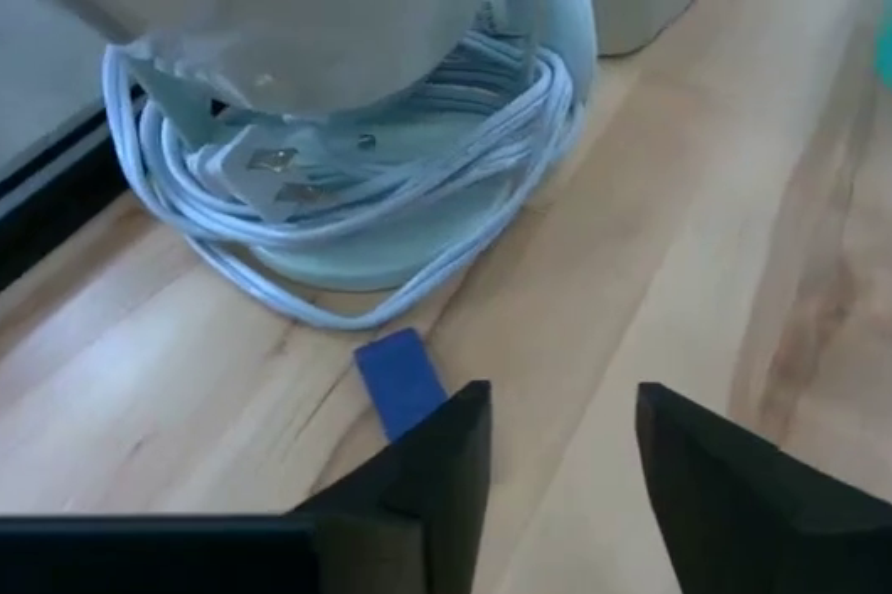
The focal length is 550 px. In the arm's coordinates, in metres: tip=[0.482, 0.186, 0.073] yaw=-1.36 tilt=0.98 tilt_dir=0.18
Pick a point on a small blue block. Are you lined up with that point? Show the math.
Small blue block: pixel (401, 379)
Where the gripper would land, going straight down: (547, 477)
Error right in the picture ≈ -0.042 m
Error up in the picture ≈ 0.028 m
Picture right, in the arm's axes = (cos(yaw), sin(yaw)) = (cos(-1.36), sin(-1.36)) = (0.209, -0.978)
Picture up, in the arm's axes = (-sin(yaw), cos(yaw)) = (0.978, 0.209)
Move = error right · picture right + error up · picture up = -0.042 · (0.209, -0.978) + 0.028 · (0.978, 0.209) = (0.019, 0.047) m
Target = tip + move = (0.482, 0.186) + (0.019, 0.047) = (0.501, 0.233) m
Length of the move = √(0.019² + 0.047²) = 0.051 m
Lined up (within 0.02 m)? 0.051 ≥ 0.02, so no
